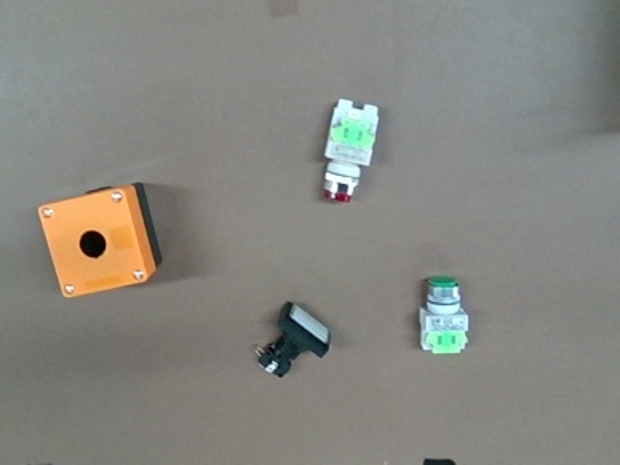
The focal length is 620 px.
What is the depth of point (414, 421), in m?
0.583
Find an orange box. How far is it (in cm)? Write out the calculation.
Pixel: (103, 238)
Endpoints: (89, 194), (113, 288)
Size in pixels = √((113 − 89)² + (288 − 194)²) = 97 px
Real size ≈ 7.7 cm
Distance = focal length × real size ÷ size in pixels = 620 × 7.7 ÷ 97 = 49.2 cm
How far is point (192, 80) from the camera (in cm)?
52.4
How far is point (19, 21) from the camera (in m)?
0.516
